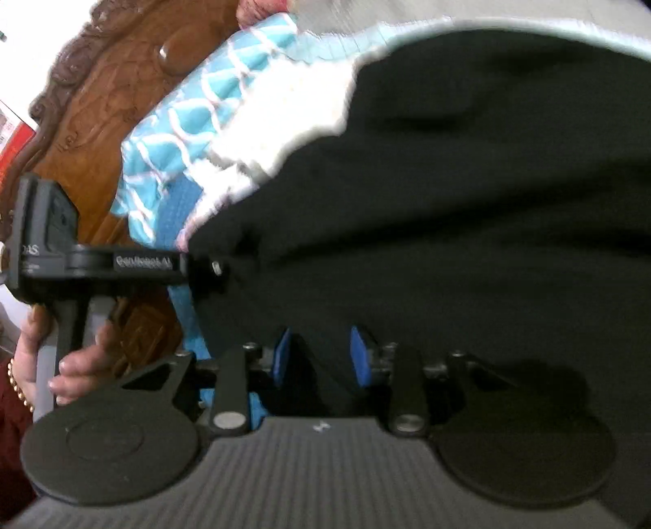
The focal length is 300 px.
Query: How far back from the lens is point <232, 75> (millimeters)? Number only.
Result: 443
Query: For point <152, 187> and point <268, 381>, whose distance to the camera is larger?
Result: point <152, 187>
Query: which is deeper point <145, 381> or point <148, 68>
Result: point <148, 68>
Query: Report the depth value at point <212, 122>. Measure in millimeters. Number only.
Result: 444
